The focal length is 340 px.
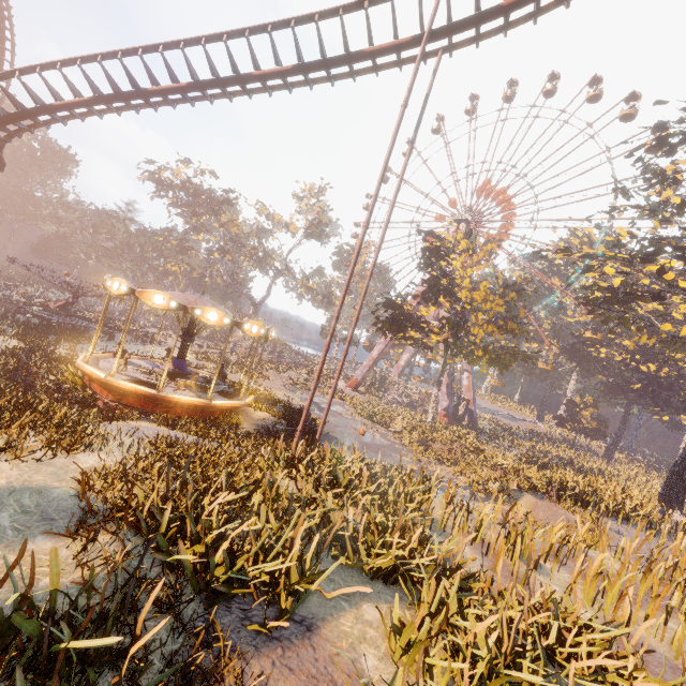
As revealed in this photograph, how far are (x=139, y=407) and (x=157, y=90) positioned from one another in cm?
1295

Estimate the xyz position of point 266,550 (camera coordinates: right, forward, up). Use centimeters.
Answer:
(-129, 578, -350)

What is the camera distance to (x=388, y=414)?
32562mm

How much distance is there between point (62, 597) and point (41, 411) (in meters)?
5.93

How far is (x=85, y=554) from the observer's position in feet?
16.0

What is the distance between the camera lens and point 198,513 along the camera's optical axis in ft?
20.1

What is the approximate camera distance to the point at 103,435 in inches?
334

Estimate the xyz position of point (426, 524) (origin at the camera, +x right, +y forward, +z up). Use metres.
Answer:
(1.96, 8.09, -4.28)

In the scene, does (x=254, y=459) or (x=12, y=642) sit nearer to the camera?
(x=12, y=642)

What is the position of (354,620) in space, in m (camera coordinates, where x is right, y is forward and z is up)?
(0.17, 5.26, -4.25)

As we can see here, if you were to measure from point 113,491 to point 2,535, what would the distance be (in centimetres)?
166

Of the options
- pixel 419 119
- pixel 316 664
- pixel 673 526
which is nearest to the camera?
pixel 316 664

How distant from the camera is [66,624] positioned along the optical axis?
3.61 metres

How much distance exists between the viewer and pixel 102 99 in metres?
14.5

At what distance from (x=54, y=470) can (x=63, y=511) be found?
147 centimetres

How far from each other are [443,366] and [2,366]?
98.0 feet

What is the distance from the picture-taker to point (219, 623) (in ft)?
14.6

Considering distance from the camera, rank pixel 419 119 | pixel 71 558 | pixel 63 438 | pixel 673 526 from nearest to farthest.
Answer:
pixel 71 558 → pixel 63 438 → pixel 419 119 → pixel 673 526

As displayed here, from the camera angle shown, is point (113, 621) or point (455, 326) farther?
point (455, 326)

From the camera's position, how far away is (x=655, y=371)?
43.3 meters

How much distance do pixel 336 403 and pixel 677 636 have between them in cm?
2992

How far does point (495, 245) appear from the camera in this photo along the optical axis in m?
30.8

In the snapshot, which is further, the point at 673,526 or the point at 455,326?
the point at 455,326
